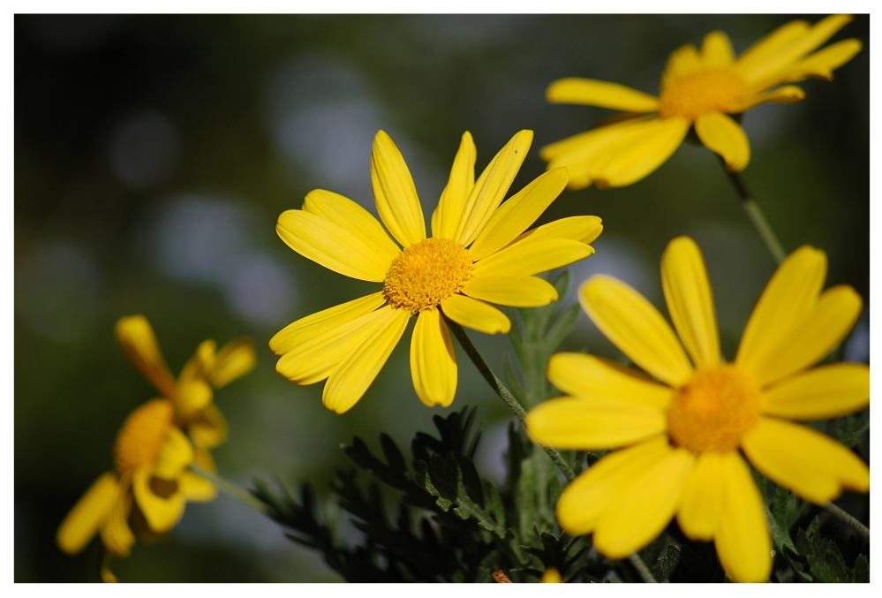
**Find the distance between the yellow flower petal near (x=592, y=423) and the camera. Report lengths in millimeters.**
181 millimeters.

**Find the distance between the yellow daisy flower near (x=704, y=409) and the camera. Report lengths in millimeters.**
183 millimeters.

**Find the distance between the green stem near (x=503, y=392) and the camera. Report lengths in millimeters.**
194 millimeters.

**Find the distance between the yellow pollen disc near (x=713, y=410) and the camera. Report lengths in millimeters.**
182 millimeters.

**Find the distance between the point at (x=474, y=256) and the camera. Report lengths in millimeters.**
216 millimeters.

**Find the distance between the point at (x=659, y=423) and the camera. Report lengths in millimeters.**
186 millimeters.

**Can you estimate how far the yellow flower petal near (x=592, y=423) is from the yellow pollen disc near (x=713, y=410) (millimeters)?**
18 millimeters.

